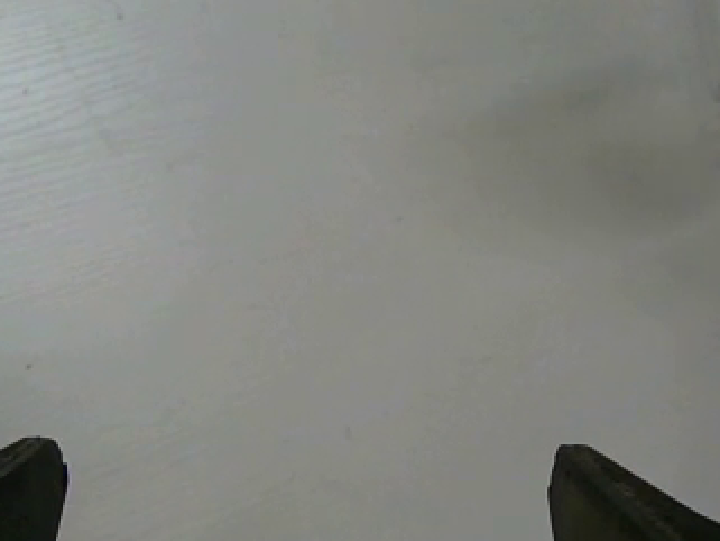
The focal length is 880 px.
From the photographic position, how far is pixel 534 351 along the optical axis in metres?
0.548

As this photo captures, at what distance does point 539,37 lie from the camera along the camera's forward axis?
558mm

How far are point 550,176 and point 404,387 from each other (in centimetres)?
16.6

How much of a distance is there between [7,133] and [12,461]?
0.303 m

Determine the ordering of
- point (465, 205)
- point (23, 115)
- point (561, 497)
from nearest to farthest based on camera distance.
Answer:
point (561, 497), point (23, 115), point (465, 205)

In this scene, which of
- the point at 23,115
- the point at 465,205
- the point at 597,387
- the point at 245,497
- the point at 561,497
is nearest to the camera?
the point at 561,497

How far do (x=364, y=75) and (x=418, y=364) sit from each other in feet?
0.534

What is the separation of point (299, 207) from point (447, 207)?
3.76 inches

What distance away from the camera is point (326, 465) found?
471 mm

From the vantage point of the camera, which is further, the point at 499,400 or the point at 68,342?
the point at 499,400

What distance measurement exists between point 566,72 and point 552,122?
0.110 ft

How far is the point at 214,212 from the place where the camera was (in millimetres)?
446

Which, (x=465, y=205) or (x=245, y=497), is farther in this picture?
(x=465, y=205)

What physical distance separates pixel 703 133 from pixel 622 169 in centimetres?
8.4

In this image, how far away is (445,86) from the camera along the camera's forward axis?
521 mm

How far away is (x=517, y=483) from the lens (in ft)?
1.764

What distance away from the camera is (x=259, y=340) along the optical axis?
455mm

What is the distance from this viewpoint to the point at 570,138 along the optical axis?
56.8 centimetres

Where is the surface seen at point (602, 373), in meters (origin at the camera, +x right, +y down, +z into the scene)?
(0.158, 0.068, 0.576)

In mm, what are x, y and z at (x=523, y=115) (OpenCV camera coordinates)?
(99, -93, 550)

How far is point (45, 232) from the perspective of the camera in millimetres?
403

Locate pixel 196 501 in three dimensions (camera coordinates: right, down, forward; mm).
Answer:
(-83, 116, 433)

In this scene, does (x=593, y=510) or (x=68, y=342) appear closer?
(x=593, y=510)
